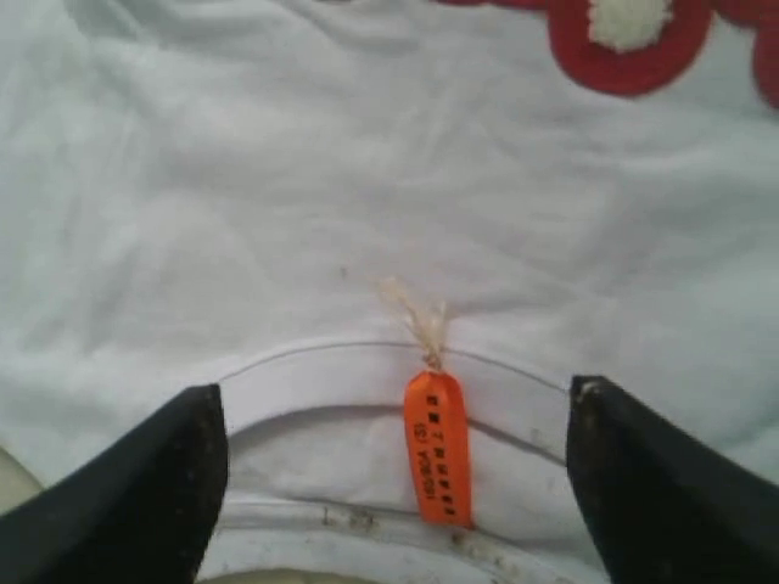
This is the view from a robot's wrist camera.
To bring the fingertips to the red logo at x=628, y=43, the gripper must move 61mm right, 71mm up and 67mm forward.
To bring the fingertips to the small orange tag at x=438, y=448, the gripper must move 13mm right, 35mm down and 39mm forward.
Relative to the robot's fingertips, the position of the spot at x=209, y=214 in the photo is higher.
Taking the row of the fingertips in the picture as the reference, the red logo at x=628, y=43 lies above it.
